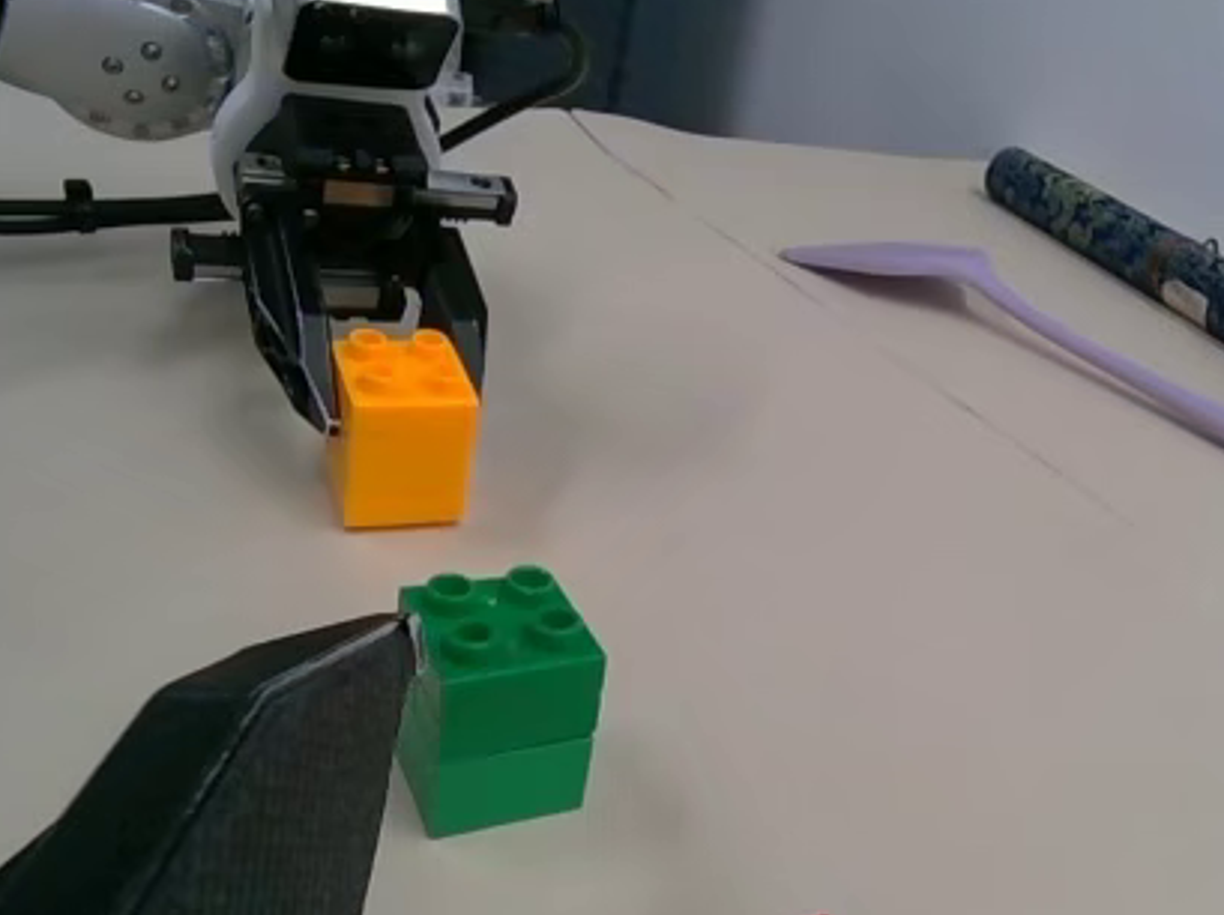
- Which lies at the greater depth: the orange-yellow cube at (405,396) or the green cube at (513,680)?
= orange-yellow cube
- Looking at the orange-yellow cube at (405,396), how wide is it? Measure in mm. Roughly is fine. Digits only.
= 31
- how long is the orange-yellow cube at (405,396)
Measure in mm. Roughly is fine. Digits only.
= 46
